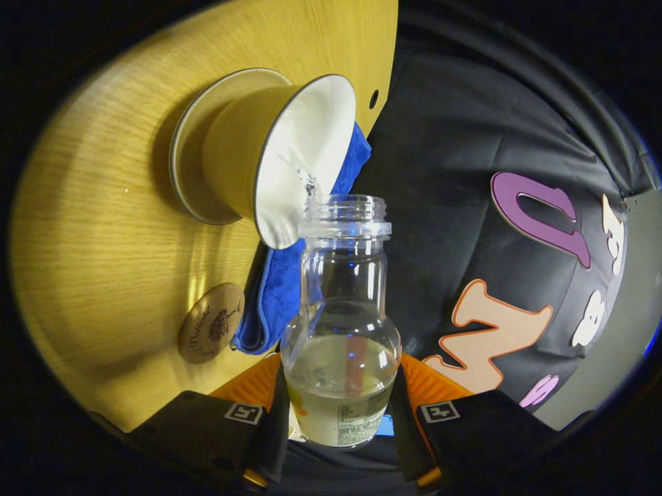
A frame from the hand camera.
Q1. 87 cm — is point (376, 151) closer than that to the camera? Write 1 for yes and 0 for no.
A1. 1

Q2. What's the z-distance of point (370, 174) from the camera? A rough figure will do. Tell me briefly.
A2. Point (370, 174) appears at a camera distance of 48 cm.

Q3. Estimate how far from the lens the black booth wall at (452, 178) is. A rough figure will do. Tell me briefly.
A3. Looking through the camera, the black booth wall at (452, 178) is about 43 cm away.

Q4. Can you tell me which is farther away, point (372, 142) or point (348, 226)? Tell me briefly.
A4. Seen from the camera, of point (372, 142) and point (348, 226) the further one is point (372, 142).

